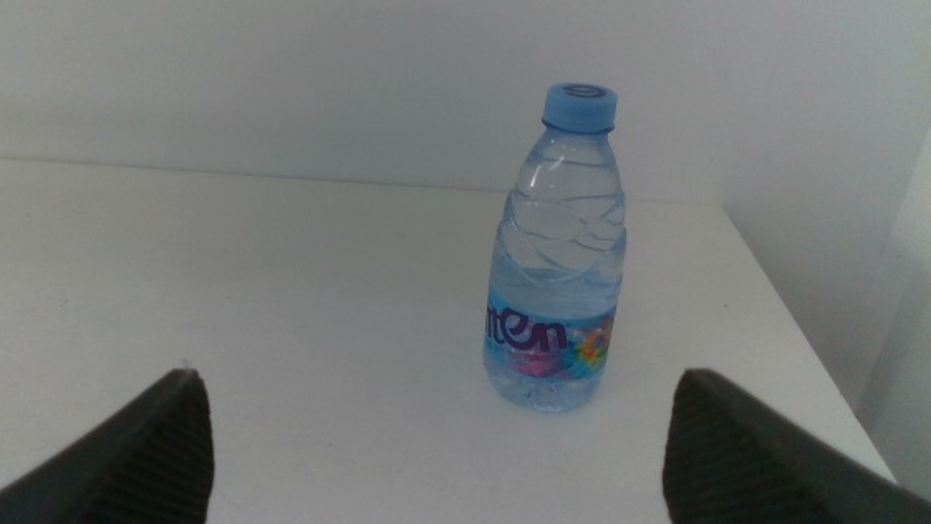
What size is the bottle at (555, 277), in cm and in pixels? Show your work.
Physical size ≈ 16.4 cm
Endpoints: (538, 410), (580, 84)
Size in the image = √((580 − 538)² + (410 − 84)²) = 329 px
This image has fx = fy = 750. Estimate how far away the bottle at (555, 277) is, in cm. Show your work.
Distance = focal length × physical size / size in the image = 750 × 16.4 / 329 = 37.4 cm
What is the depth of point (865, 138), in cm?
59.4
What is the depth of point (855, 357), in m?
0.658
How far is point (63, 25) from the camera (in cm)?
62.9
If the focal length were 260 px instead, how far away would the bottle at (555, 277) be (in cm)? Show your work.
Distance = focal length × physical size / size in the image = 260 × 16.4 / 329 = 13.0 cm
